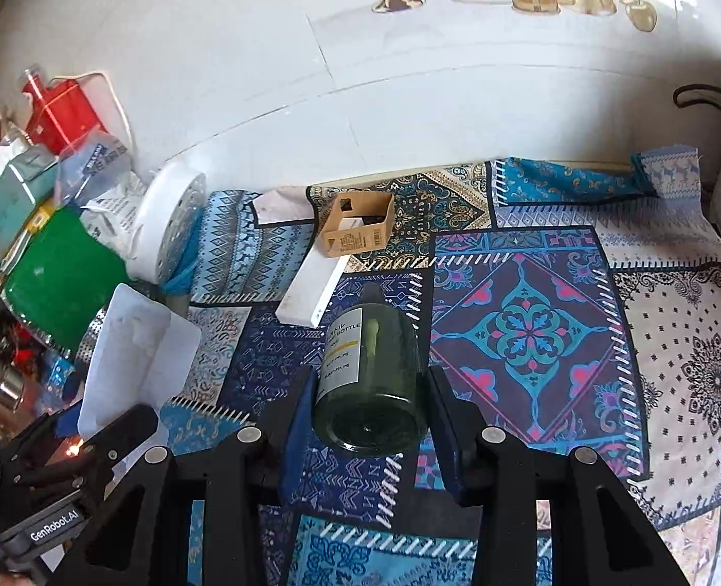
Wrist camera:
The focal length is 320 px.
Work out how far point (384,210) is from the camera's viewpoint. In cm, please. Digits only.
38.8
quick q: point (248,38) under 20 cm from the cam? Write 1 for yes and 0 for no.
0
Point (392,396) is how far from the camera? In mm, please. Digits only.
94
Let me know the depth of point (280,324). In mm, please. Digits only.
351
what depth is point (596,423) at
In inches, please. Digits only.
7.2
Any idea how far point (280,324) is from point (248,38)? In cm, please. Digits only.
34.8
